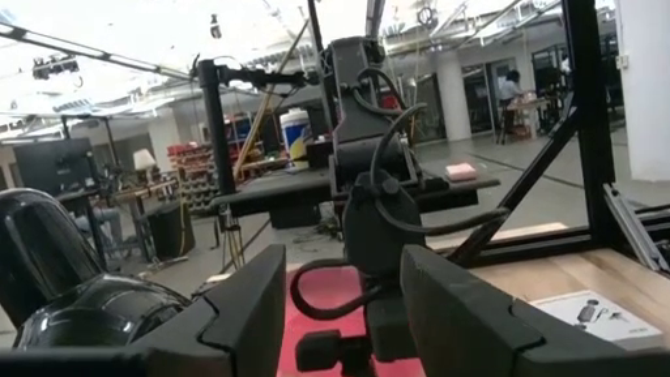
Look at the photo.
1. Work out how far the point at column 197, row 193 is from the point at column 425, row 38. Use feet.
9.7 ft.
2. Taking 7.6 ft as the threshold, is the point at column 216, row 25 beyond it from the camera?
Yes.
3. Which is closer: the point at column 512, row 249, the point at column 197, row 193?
The point at column 512, row 249.
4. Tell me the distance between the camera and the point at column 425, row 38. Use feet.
15.5 ft.
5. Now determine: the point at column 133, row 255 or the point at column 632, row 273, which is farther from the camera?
The point at column 133, row 255.
